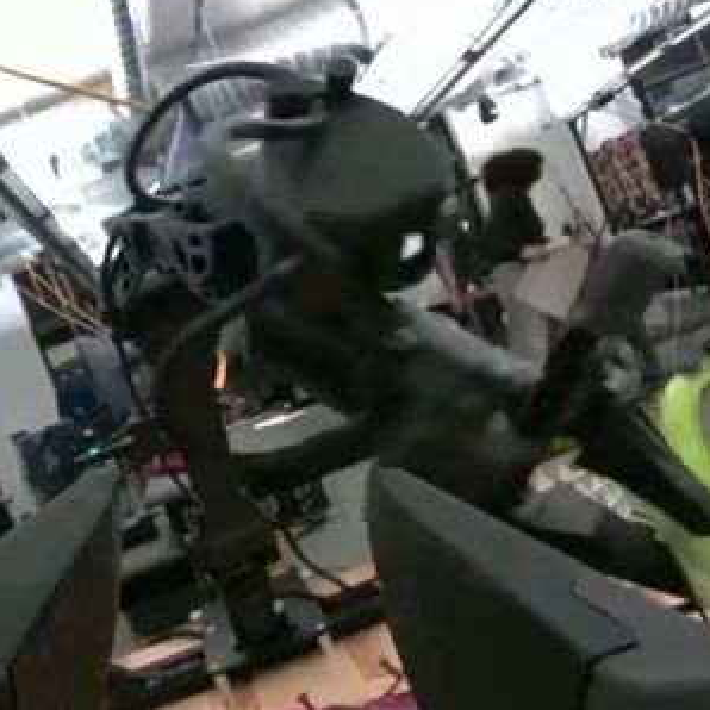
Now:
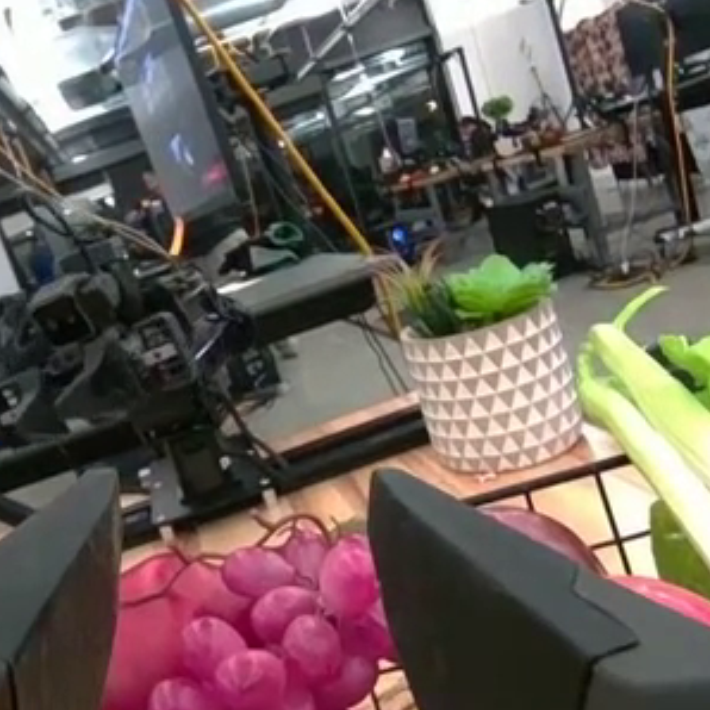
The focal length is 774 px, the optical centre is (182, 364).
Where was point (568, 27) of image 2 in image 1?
[592, 148]
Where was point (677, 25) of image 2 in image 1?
[701, 143]
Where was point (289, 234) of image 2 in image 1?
hidden
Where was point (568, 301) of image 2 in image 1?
hidden
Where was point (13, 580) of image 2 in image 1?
on the gripper
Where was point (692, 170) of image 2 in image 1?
out of view
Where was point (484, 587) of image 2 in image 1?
on the gripper
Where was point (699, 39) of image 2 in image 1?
out of view
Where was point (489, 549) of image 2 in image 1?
on the gripper
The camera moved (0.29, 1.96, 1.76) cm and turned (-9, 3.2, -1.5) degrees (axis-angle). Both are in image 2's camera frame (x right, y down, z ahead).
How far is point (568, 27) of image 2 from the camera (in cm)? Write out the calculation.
In image 1: (592, 148)
Lens distortion: small
Corrected for the turn = (592, 148) rotated by (9, -3.2, 1.5) degrees = (567, 29)
Shift in y = 29 − 27 = 2 px, too small to triangulate
Depth ≈ 495.1 cm
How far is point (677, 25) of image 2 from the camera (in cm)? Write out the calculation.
In image 1: (701, 143)
Lens distortion: too large to triangulate
Depth ≈ 385.6 cm
